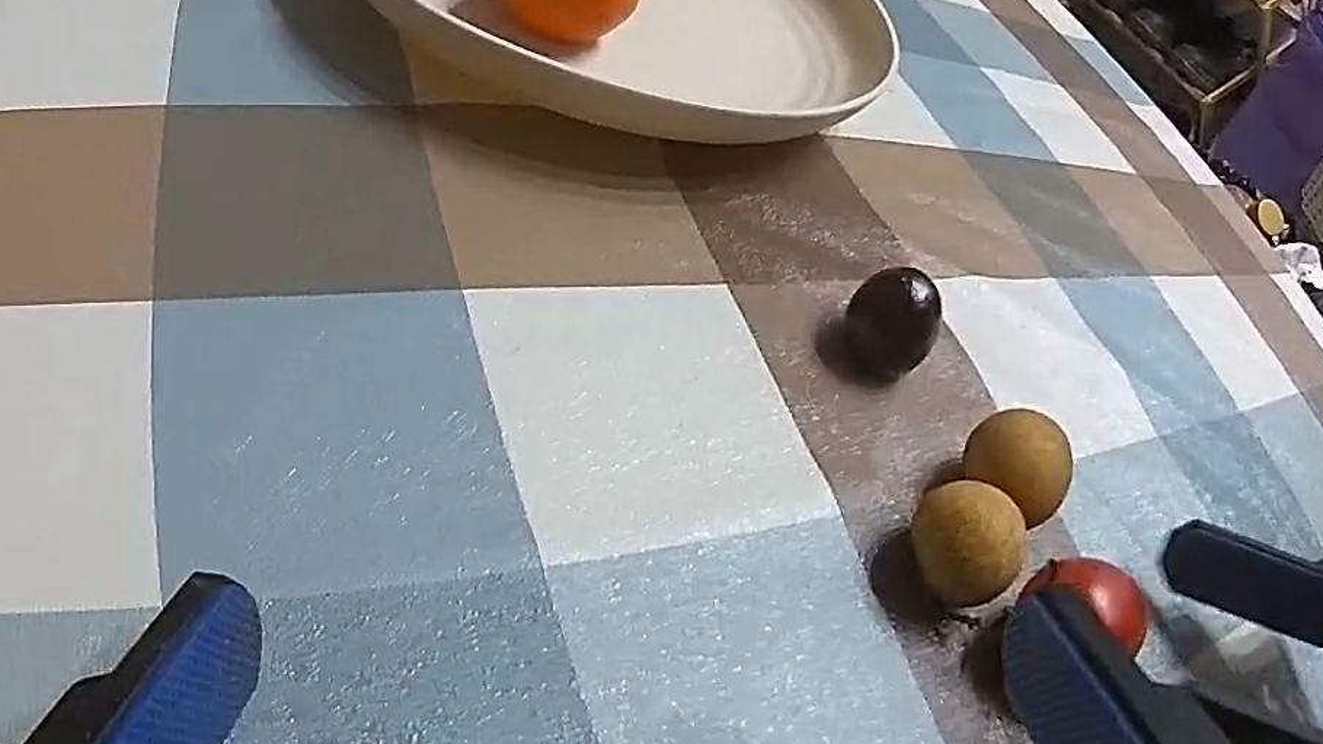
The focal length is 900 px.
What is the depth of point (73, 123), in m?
0.185
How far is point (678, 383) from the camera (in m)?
0.194
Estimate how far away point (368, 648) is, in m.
0.134
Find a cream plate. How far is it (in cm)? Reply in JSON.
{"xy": [754, 38], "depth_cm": 30.9}
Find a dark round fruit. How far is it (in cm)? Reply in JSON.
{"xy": [891, 321], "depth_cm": 20.6}
